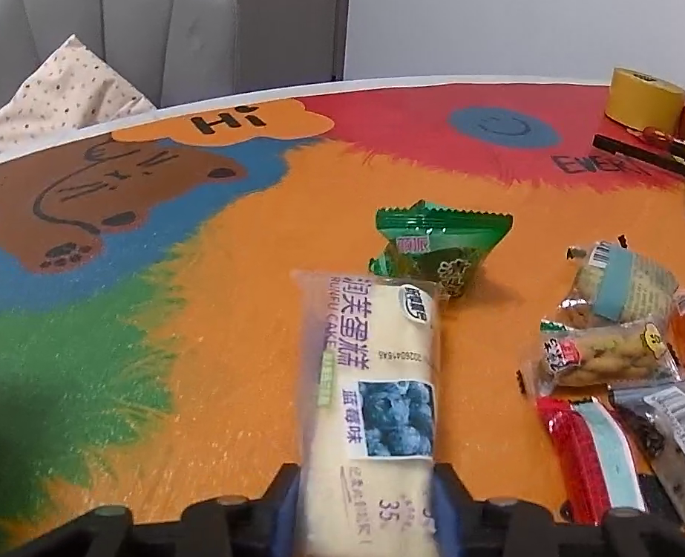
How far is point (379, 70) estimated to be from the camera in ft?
5.734

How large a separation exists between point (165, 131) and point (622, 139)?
1.285 ft

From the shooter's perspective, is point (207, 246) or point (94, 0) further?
point (94, 0)

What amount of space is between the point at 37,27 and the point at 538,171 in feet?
2.791

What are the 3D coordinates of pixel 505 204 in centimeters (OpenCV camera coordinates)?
(9.8, -4.6, 32.6)

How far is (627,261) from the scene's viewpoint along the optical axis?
0.240 metres

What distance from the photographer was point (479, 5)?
123.2cm

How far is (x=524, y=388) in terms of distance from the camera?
204mm

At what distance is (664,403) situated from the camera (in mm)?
168

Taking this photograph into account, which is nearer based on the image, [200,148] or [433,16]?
[200,148]

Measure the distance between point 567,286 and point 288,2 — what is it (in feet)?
5.963

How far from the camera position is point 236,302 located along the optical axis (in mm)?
239

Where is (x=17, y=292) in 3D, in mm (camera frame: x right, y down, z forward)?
(-160, 3, 240)

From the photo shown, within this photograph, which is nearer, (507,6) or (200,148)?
(200,148)

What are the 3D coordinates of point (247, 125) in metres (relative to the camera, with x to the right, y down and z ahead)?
(-0.072, -0.117, 0.405)

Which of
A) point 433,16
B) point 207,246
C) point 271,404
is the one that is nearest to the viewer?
point 271,404

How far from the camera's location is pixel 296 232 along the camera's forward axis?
0.938 ft

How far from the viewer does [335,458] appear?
13.9cm

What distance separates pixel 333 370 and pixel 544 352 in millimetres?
88

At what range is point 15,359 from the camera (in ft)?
0.672

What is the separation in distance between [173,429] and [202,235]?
12.4cm

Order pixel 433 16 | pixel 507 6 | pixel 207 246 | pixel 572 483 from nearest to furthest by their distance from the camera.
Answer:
pixel 572 483, pixel 207 246, pixel 507 6, pixel 433 16

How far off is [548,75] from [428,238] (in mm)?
1059
